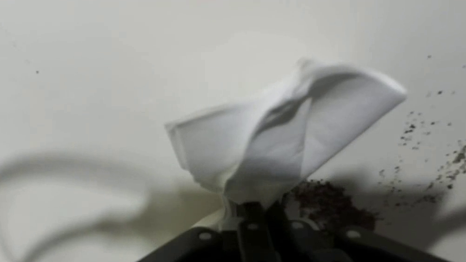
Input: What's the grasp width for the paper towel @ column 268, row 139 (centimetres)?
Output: 4.1 cm
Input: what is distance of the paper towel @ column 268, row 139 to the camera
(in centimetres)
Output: 13.7 cm
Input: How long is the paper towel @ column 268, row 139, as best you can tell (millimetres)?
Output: 92 mm
